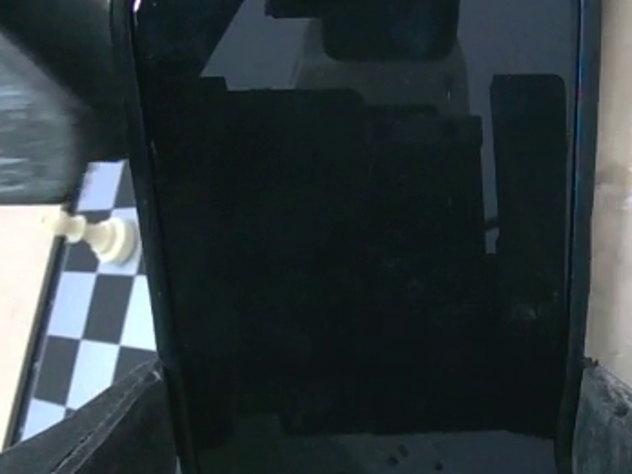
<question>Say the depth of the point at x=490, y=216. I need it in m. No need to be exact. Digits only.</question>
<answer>0.13</answer>
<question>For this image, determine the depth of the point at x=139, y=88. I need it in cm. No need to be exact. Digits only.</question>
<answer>12</answer>
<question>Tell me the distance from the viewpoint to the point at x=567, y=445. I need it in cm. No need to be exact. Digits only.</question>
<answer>13</answer>
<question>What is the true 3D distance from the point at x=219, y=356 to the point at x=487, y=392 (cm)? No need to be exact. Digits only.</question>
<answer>5</answer>
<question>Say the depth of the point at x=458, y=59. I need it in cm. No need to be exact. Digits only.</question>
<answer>12</answer>
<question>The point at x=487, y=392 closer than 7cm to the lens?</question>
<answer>No</answer>
